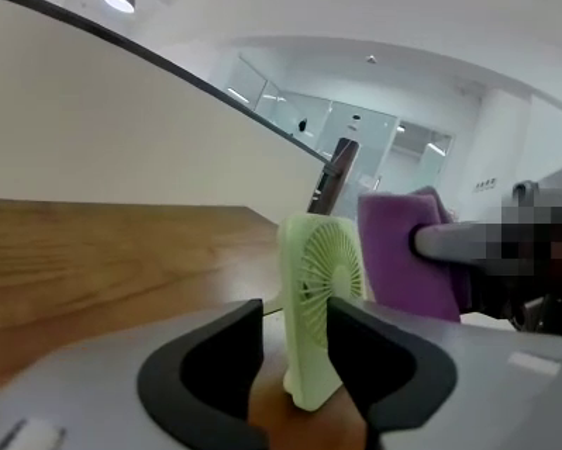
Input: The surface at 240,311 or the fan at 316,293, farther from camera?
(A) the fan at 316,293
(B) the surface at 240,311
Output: A
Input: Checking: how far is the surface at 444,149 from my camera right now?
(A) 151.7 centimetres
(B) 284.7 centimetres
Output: B
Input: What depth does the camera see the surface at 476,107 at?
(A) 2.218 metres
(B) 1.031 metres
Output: A
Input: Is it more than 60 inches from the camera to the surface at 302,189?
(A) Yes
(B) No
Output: B
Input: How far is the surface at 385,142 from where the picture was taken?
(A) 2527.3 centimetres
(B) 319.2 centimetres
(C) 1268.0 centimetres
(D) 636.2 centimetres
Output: B
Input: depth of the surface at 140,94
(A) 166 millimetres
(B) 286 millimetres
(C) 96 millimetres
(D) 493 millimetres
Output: B
